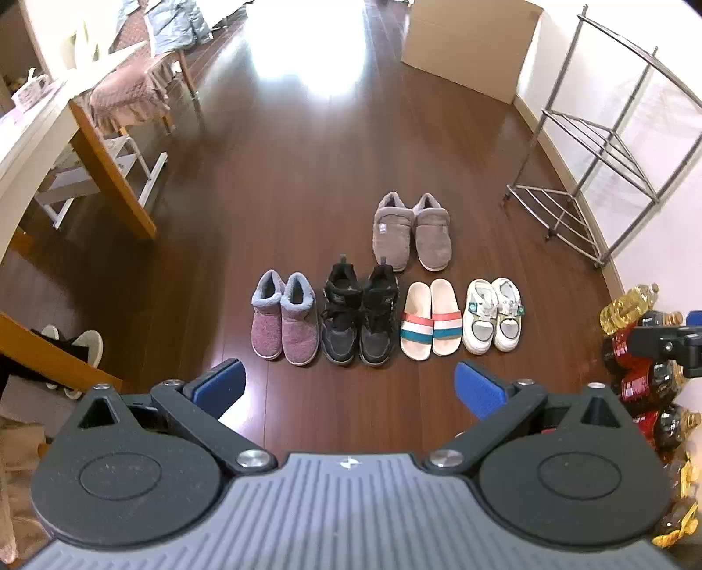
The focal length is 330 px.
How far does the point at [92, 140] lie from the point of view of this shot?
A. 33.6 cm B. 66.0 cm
B. 66.0 cm
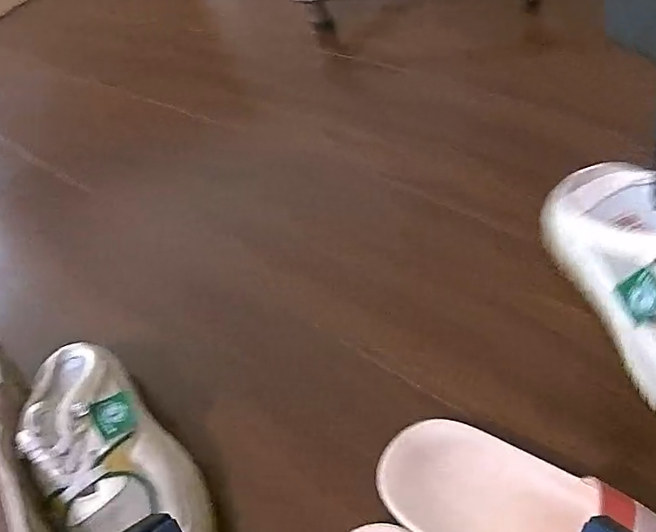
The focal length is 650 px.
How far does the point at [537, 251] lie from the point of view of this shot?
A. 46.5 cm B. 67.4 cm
A. 46.5 cm
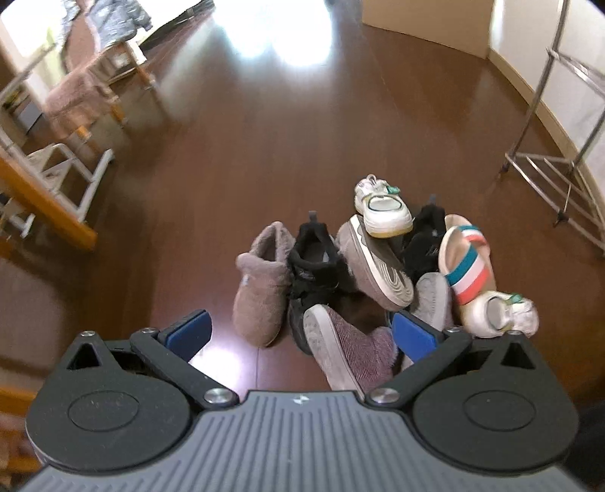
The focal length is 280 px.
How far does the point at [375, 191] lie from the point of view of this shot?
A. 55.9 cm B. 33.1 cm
A. 55.9 cm
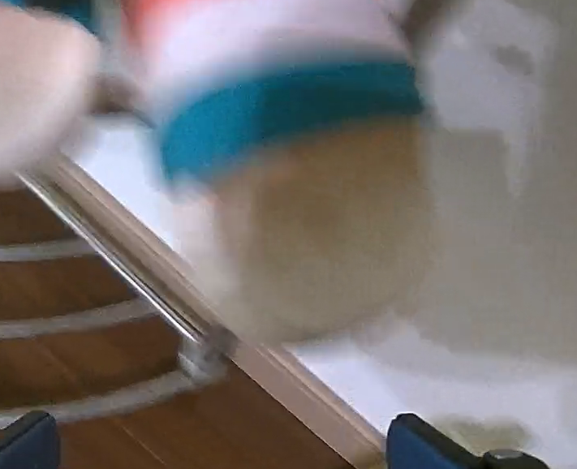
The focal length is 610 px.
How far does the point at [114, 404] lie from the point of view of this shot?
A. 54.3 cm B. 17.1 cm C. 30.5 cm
A. 54.3 cm
